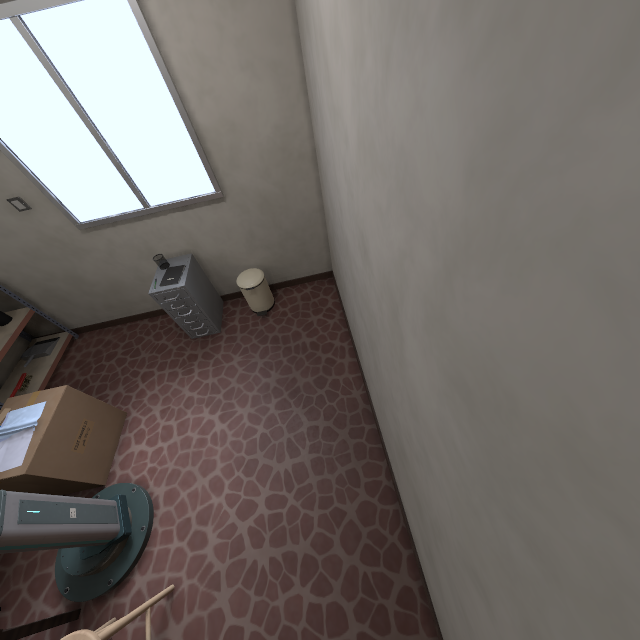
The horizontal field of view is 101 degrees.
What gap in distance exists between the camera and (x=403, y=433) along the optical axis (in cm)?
99.0

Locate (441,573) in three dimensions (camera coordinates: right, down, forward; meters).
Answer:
(0.410, 0.856, 0.881)

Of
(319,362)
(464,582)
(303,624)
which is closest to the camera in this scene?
(464,582)

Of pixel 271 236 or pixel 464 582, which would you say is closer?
pixel 464 582

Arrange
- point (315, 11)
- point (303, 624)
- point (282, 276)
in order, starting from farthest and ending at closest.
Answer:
point (282, 276)
point (303, 624)
point (315, 11)

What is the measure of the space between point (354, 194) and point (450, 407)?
2.457 ft

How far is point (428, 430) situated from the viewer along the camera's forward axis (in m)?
0.676

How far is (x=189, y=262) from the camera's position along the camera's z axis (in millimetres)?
2124

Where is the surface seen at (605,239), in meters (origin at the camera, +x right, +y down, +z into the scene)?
(0.199, -0.056, 0.182)

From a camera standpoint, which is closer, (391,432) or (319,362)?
(391,432)

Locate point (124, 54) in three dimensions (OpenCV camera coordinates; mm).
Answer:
(-977, -1327, 1306)

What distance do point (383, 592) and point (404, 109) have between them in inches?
74.07

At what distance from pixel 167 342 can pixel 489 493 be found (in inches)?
104.67

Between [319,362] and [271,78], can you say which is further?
[319,362]

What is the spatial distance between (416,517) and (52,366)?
312.8 centimetres

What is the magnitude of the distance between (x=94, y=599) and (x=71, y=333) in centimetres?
221.8

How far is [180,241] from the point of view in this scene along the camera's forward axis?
212.1cm

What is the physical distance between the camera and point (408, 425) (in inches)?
34.71

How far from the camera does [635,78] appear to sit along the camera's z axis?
14.9 cm

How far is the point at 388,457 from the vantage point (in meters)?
1.550

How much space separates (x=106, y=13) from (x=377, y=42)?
1596mm

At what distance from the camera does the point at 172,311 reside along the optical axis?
213.4 cm

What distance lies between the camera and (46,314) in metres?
2.461
